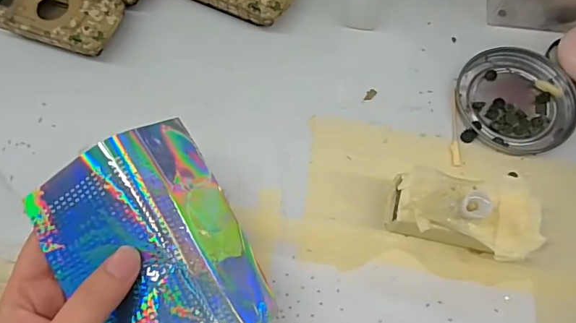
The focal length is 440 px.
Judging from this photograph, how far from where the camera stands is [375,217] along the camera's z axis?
288mm

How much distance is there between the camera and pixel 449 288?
274 mm

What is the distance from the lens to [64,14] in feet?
1.065

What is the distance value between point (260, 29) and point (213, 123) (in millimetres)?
83

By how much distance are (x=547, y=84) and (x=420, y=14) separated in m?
0.104

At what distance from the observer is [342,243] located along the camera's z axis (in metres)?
0.284

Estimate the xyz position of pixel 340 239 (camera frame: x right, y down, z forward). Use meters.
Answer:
(0.033, 0.049, 0.285)

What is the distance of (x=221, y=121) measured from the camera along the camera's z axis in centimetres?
31.9

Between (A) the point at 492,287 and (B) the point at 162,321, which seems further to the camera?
(A) the point at 492,287

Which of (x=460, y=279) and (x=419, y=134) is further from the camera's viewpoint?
(x=419, y=134)

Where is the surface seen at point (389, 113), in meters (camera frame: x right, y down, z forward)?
(0.072, -0.035, 0.314)

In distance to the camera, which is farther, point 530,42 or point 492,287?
point 530,42

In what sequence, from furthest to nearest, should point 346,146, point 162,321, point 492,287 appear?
1. point 346,146
2. point 492,287
3. point 162,321

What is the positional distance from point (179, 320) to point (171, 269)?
0.079 ft

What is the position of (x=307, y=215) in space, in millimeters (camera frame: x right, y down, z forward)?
(13, 35, 292)

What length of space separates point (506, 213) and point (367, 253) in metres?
0.084

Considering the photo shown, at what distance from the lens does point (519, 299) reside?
0.886 ft

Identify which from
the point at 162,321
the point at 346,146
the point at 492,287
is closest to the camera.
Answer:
the point at 162,321

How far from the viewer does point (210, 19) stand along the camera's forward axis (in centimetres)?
34.0

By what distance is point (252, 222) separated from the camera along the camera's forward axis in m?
0.292

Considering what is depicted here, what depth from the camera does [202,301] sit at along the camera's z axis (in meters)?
0.222

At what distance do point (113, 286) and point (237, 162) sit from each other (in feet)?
0.395

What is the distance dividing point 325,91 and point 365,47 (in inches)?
1.86
